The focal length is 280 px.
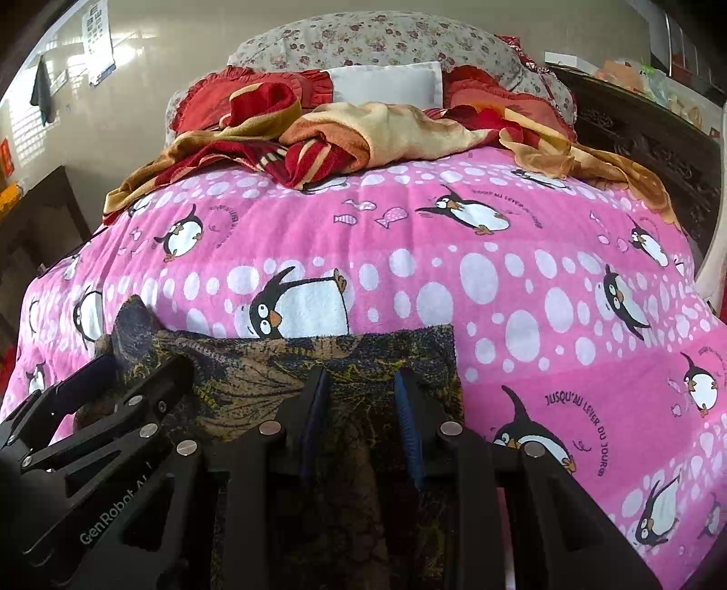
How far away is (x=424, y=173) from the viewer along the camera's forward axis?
19.2 cm

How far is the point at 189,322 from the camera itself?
0.131 metres

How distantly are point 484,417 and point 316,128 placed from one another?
0.234 m

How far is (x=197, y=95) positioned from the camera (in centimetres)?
48.4

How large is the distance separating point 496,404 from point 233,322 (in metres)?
0.129

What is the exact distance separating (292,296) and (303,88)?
1.845 ft

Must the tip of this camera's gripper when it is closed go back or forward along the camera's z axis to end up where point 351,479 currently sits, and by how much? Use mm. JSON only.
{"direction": "back", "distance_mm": 38}

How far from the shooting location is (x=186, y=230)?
0.162 m

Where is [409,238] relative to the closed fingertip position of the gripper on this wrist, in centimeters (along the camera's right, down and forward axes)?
(2.1, -7.0, 0.9)

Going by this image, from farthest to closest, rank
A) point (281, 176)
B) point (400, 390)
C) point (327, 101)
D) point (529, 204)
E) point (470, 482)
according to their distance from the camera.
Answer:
point (327, 101)
point (281, 176)
point (529, 204)
point (400, 390)
point (470, 482)

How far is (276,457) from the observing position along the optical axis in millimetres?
66

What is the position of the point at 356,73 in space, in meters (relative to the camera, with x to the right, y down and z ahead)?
(-0.020, -0.544, 0.491)

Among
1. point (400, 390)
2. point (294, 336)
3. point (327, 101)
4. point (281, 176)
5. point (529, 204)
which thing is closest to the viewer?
point (400, 390)

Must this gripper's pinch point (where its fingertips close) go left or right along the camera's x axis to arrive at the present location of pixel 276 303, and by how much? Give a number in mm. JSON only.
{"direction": "left", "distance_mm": 43}

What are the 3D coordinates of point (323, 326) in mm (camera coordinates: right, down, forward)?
(-19, 10, 126)

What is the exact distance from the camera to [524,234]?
0.427 feet

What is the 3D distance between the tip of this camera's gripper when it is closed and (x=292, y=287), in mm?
57

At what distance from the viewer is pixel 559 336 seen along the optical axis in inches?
4.29

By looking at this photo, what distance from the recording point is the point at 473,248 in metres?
0.128

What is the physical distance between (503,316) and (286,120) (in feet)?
0.861

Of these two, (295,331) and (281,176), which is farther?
(281,176)

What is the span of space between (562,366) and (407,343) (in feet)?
0.249

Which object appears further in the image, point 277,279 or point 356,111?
point 356,111

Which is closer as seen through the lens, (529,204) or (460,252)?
(460,252)

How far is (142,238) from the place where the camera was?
6.56 inches

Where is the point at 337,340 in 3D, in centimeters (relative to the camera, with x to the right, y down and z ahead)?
(-1.2, 1.6, 12.4)

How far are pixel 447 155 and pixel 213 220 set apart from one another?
21.9cm
